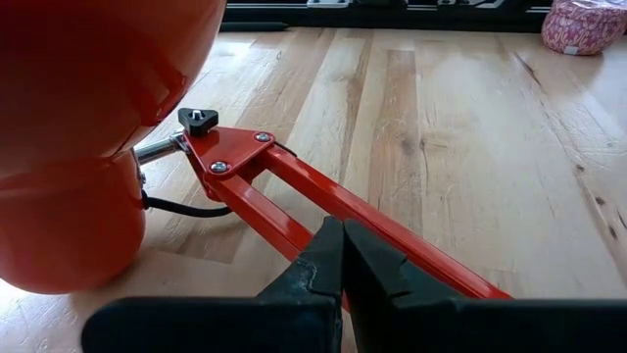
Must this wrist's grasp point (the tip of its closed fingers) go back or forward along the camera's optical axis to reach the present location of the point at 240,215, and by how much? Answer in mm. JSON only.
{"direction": "forward", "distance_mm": 23}

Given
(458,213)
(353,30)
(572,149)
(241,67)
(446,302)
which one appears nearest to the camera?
(446,302)

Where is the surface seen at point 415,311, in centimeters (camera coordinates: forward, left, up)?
(4.9, -1.5, -2.0)

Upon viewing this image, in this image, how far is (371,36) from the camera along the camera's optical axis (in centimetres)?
31.9

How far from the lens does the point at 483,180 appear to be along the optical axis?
0.180 metres

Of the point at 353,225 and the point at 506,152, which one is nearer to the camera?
the point at 353,225

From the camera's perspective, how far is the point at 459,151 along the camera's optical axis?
19.8 cm

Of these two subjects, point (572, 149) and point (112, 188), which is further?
point (572, 149)

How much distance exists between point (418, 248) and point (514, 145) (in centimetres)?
12.9

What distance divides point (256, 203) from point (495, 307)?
10.5 centimetres

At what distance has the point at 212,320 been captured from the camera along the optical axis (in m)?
0.035

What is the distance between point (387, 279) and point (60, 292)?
0.141 meters

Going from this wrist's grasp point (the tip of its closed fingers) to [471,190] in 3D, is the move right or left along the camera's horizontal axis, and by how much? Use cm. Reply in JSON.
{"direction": "right", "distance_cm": 7.6}

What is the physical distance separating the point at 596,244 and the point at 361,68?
0.661 feet

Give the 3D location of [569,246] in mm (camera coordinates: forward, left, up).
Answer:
(149, -121, -32)

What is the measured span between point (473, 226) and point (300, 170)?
0.300 ft

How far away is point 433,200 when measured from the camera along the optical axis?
0.171 m

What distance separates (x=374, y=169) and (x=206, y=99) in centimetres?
14.5

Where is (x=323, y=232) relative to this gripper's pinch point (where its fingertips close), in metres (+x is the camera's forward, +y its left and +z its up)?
(-0.018, 0.008, 0.004)

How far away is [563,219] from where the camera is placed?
0.524 ft

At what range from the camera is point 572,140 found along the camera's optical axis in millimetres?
201

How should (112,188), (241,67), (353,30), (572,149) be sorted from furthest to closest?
1. (353,30)
2. (241,67)
3. (572,149)
4. (112,188)

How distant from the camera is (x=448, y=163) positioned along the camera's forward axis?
0.190m

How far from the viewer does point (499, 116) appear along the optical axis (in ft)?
0.726

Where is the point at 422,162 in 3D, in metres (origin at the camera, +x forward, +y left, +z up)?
(0.191, -0.065, 0.010)

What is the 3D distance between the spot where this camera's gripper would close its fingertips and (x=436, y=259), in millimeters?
35

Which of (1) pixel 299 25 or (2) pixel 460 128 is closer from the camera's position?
(2) pixel 460 128
